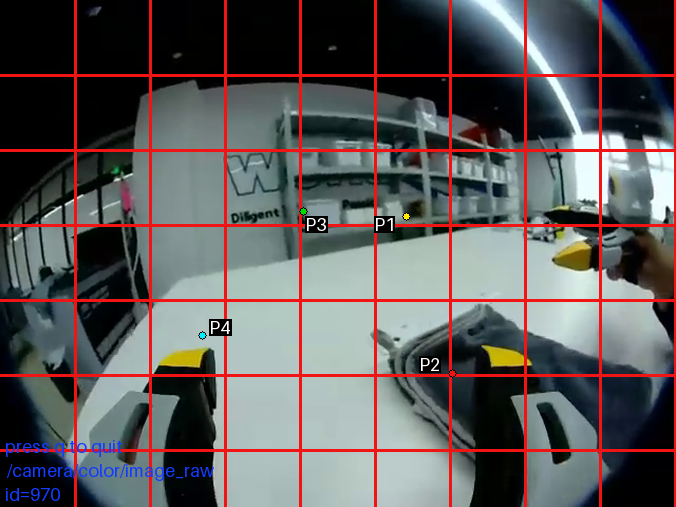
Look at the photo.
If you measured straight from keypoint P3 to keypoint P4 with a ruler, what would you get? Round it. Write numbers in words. Six feet.
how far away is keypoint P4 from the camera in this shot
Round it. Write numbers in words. One foot.
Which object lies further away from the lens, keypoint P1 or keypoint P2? Keypoint P1.
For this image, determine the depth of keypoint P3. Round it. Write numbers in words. Seven feet.
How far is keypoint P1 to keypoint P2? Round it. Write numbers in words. Ten feet.
